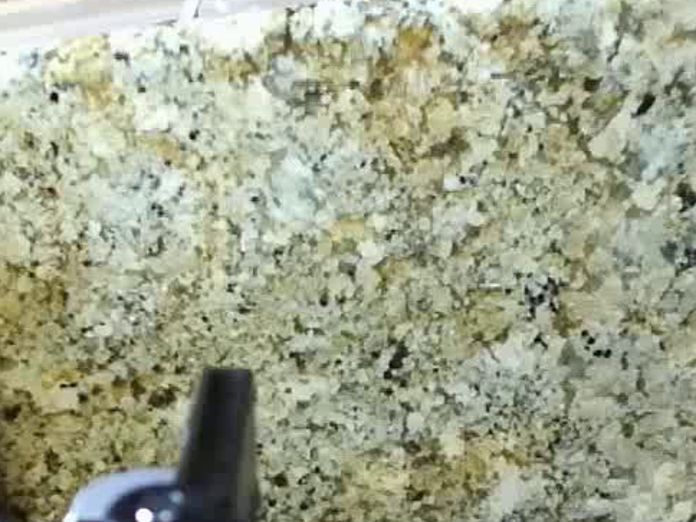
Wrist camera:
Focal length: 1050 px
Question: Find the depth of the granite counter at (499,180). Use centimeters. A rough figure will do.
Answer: 54

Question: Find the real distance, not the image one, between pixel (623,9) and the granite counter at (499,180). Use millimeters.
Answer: 100

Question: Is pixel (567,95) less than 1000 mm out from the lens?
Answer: yes

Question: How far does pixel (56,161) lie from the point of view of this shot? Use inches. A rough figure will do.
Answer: 20

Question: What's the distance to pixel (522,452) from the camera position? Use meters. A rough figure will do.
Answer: 0.60

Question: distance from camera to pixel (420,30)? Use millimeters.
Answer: 508

